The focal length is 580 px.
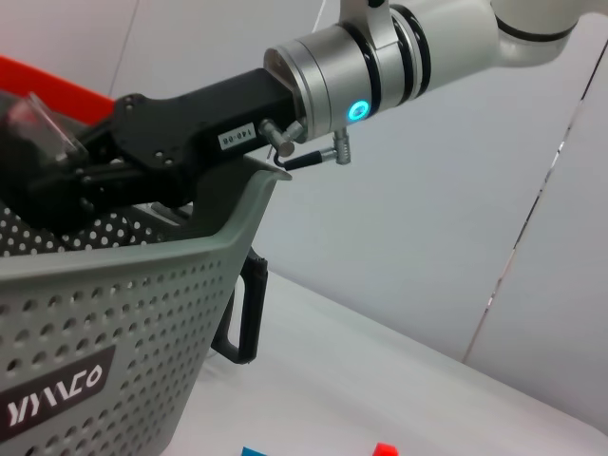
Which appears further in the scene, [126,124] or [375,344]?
[375,344]

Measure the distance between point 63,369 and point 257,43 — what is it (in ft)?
2.328

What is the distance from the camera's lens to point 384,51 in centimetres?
33.6

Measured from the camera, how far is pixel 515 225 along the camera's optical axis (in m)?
0.830

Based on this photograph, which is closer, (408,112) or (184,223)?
(184,223)

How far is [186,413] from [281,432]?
7.7cm

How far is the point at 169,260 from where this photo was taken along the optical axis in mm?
232

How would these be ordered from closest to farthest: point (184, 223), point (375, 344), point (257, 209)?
point (257, 209) < point (184, 223) < point (375, 344)

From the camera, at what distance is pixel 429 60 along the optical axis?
0.350 meters

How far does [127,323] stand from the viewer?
23.3 centimetres

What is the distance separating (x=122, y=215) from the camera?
415 millimetres

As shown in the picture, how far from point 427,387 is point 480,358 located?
0.207 meters

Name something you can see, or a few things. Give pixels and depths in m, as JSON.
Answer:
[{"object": "wall", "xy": [427, 218], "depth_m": 0.869}]

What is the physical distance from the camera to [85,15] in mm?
849

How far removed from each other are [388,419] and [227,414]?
0.181m

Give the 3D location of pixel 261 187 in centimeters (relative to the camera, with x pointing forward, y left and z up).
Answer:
(29.9, 1.9, 2.3)

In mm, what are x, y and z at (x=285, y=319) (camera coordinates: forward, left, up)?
(733, 16, -112)

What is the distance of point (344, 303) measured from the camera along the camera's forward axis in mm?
922
